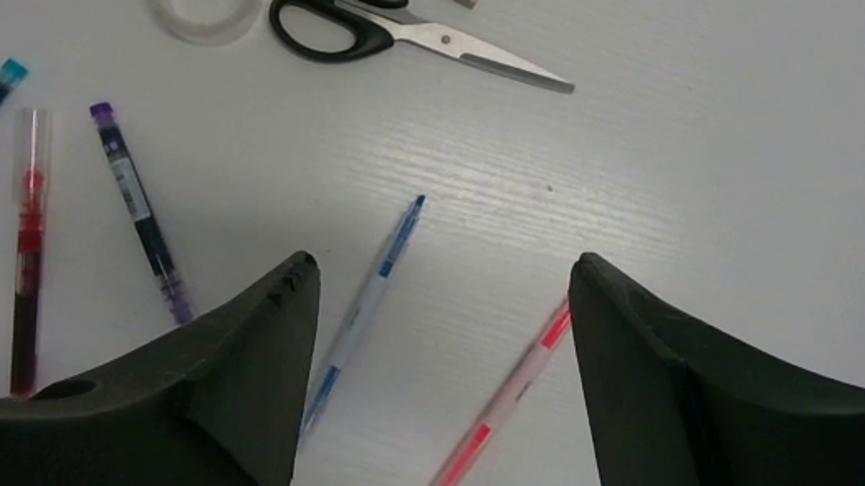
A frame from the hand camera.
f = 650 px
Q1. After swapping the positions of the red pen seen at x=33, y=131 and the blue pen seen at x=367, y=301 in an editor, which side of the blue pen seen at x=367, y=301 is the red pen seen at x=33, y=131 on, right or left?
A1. right

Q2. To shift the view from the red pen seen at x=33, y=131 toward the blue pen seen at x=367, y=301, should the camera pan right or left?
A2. right

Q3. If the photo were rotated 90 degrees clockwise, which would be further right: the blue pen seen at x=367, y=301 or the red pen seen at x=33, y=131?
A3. the red pen

